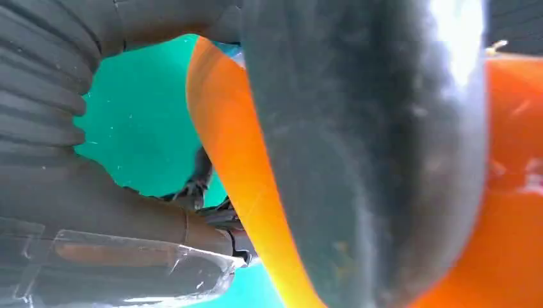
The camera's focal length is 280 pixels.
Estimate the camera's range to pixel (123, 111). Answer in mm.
approximately 222 millimeters
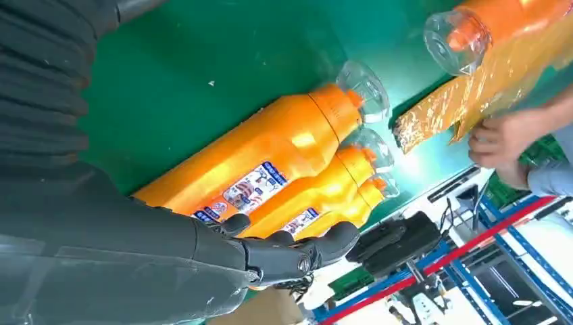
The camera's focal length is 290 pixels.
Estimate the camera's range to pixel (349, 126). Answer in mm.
approximately 277 millimeters
